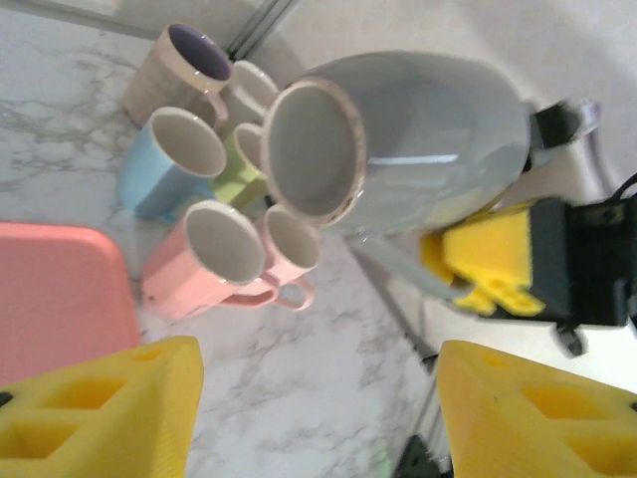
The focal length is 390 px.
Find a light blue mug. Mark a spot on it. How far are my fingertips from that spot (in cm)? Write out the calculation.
Where the fingertips would meet: pixel (321, 358), depth ≈ 9.5 cm
Light blue mug: pixel (146, 188), depth ≈ 37.8 cm
Ahead = object depth − fingertip depth = 37.8 − 9.5 = 28.3 cm
Right of the fingertips ≈ -16.7 cm
Down from the fingertips ≈ -7.7 cm
Distance = √(ahead² + right² + down²) = √(28.3² + (-16.7)² + (-7.7)²) = 33.8 cm
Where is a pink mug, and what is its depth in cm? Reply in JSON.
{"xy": [291, 241], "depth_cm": 44.9}
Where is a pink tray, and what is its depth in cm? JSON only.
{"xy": [67, 308], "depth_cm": 32.2}
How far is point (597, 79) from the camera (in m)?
0.538
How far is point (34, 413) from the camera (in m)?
0.059
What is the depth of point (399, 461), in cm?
52.7
